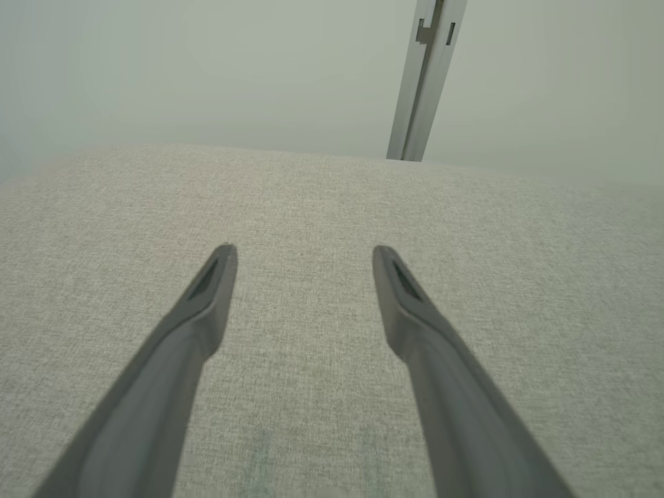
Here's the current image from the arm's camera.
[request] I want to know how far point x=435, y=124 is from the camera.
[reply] It's about 69.1 cm away.
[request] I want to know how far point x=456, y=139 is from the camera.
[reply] It's about 71.0 cm away.
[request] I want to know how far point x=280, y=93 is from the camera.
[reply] It's about 63.5 cm away.
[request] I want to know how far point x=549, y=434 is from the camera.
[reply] It's about 17.6 cm away.
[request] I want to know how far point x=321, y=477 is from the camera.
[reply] It's about 15.1 cm away.
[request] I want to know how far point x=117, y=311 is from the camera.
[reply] It's about 19.7 cm away.
